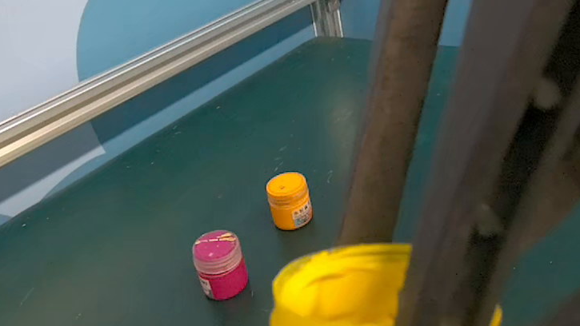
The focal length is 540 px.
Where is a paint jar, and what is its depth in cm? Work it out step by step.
Position in the image: (218, 248)
Edge pixels: (211, 232), (229, 298)
Apparent span = √((229 - 211)² + (298 - 232)²) = 68 px
True span ≈ 4.4 cm
Distance = focal length · true span / apparent span = 540 · 4.4 / 68 = 34.9 cm
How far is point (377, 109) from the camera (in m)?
0.108
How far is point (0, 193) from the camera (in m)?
0.513
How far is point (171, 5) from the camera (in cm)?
64.5
